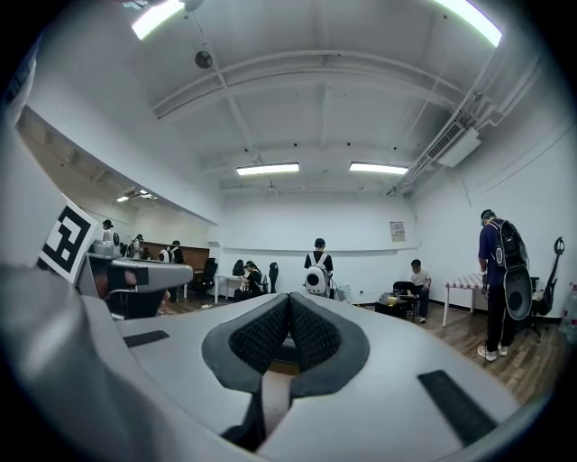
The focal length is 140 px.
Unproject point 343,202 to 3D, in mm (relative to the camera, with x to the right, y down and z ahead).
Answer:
(1704, -721, 4048)

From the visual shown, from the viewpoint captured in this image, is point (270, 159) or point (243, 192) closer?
point (270, 159)

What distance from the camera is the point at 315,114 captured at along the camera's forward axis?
2.123 m

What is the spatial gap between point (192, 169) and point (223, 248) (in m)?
2.633

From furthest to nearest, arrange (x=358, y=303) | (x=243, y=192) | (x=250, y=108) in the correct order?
(x=243, y=192), (x=358, y=303), (x=250, y=108)

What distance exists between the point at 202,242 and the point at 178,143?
133.24 inches

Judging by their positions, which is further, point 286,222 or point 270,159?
point 286,222

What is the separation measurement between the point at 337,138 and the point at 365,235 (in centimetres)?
270.5

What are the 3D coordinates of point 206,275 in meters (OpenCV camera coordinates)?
(-2.509, 1.527, 3.717)

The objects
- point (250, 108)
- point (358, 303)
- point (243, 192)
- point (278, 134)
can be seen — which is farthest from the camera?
point (243, 192)

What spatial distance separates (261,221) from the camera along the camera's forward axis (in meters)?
4.329

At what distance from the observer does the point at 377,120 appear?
1.994 meters

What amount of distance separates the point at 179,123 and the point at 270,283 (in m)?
4.272

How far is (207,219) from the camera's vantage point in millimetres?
3848

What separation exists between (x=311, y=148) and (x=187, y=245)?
18.130 feet

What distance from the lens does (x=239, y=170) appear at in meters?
2.789

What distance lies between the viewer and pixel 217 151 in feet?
10.039

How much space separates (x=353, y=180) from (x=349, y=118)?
6.533ft

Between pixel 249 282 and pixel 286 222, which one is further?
pixel 286 222

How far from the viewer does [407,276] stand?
3.181m

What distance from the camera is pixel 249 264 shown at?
11.143 feet

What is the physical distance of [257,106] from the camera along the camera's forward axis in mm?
1997

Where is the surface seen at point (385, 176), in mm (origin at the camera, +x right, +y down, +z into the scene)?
(2797, -1433, 3378)
